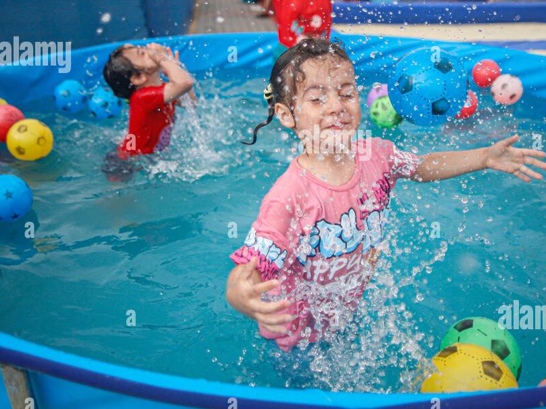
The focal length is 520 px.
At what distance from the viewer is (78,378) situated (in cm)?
163

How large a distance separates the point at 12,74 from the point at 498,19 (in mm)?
7449

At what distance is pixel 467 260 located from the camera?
120 inches

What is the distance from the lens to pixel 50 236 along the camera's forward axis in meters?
3.55

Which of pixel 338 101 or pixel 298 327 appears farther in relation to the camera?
pixel 298 327

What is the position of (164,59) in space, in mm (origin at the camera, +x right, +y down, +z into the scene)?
(-783, -1070, 3906)

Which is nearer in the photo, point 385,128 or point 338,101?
point 338,101

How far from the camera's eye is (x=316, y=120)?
1872mm

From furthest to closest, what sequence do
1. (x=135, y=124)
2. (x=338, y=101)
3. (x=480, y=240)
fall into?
(x=135, y=124) > (x=480, y=240) > (x=338, y=101)

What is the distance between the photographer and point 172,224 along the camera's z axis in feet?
11.9

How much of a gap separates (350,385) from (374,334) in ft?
0.88

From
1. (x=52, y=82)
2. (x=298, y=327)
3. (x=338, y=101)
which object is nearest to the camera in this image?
(x=338, y=101)

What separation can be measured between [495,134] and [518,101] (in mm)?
1042

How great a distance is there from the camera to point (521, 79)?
5350 millimetres

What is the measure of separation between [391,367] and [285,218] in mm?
926

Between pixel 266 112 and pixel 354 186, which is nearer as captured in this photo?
pixel 354 186

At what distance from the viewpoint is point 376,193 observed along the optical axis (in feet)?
6.88

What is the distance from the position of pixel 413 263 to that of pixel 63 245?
2.15 m

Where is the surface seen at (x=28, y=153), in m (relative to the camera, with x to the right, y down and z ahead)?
(-1.95, -0.42, 4.46)

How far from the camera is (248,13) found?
1223 cm

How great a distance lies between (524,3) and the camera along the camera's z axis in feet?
28.2

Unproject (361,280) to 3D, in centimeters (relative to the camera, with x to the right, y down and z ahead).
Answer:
(39, 33, 227)

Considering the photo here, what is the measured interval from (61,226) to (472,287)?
2.64m
